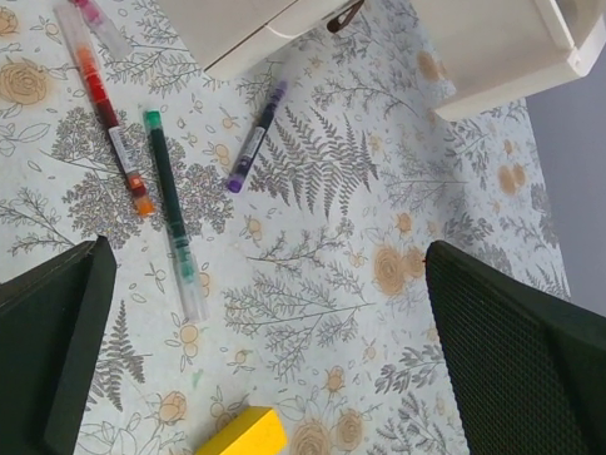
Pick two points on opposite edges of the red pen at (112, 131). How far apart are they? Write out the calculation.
Actual span ≈ 14.6 cm
Opposite edges: (64, 3), (144, 216)
Apparent span = √((144 - 64)² + (216 - 3)²) = 228 px
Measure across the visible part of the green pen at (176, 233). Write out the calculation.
Actual span ≈ 14.1 cm
Opposite edges: (147, 112), (198, 321)
Apparent span = √((198 - 147)² + (321 - 112)²) = 215 px
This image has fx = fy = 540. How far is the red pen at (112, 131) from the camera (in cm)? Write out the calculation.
Depth = focal length × actual span / apparent span = 540 × 14.6 / 228 = 34.6 cm
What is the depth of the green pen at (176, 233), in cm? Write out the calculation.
Depth = focal length × actual span / apparent span = 540 × 14.1 / 215 = 35.4 cm
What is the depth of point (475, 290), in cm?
11.1
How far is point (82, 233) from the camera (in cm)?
31.5
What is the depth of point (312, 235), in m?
0.43
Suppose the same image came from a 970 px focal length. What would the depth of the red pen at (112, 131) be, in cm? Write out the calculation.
Depth = focal length × actual span / apparent span = 970 × 14.6 / 228 = 62.1 cm
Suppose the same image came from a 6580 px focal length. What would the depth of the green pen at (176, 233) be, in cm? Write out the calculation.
Depth = focal length × actual span / apparent span = 6580 × 14.1 / 215 = 431.5 cm
